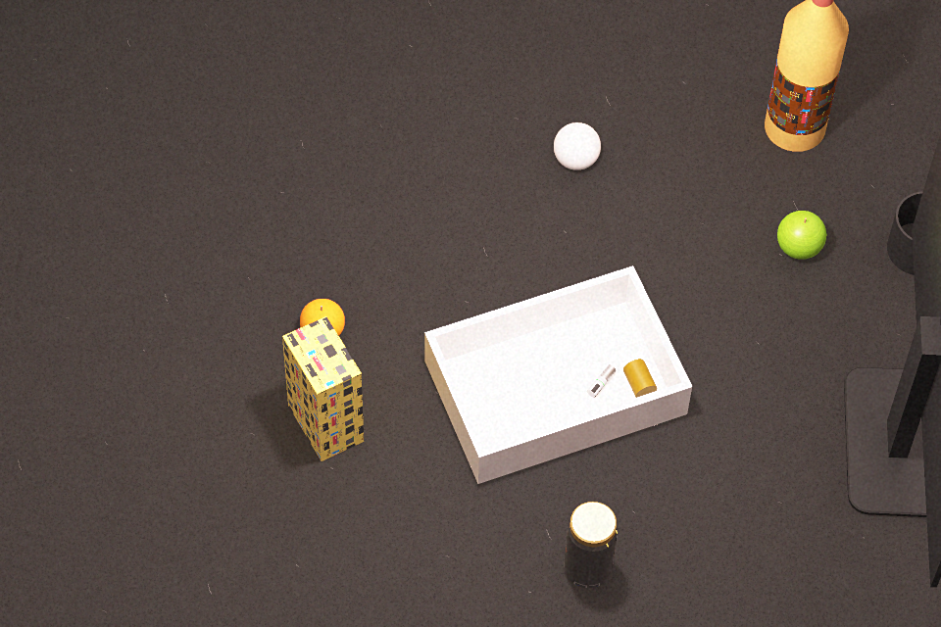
Judge whether the ball at (x=576, y=146) lies more than 6.4 m away from the camera. Return a boolean.
False
Give me the range from the camera to the cylinder at (x=639, y=377). Give it in meters.
3.48 m
Depth estimate for the box at (x=323, y=388), please. Give it in meters.
3.30 m
What distance separates pixel (x=924, y=499) from the ball at (x=576, y=146) in meters?
0.69 m
what is distance of pixel (x=573, y=343) to the camera
Give it in meters.
3.55 m
